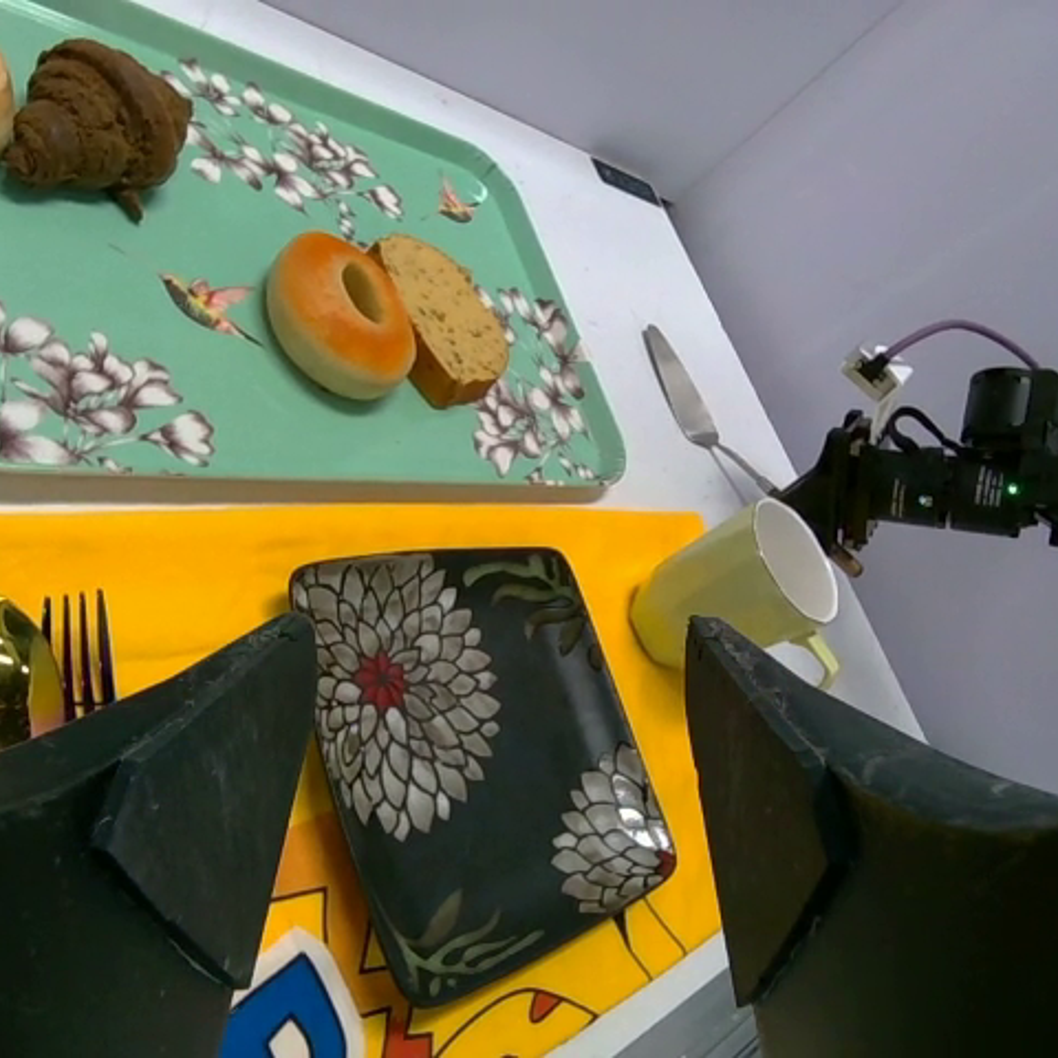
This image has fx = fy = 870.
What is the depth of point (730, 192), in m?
0.972
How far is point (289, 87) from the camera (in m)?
0.566
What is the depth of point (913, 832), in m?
0.061
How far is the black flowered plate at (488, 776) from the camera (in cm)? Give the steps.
True size ≈ 19.4 cm
Opposite edges: (413, 554), (546, 951)
Apparent size = √((546 − 413)² + (951 − 554)²) = 419 px
Distance from the camera = focal length × true size ÷ apparent size = 870 × 19.4 ÷ 419 = 40.3 cm
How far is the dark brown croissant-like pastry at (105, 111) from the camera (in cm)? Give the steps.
True size ≈ 6.5 cm
Opposite edges: (79, 187), (126, 56)
Apparent size = √((126 − 79)² + (187 − 56)²) = 139 px
Distance from the camera = focal length × true size ÷ apparent size = 870 × 6.5 ÷ 139 = 40.7 cm
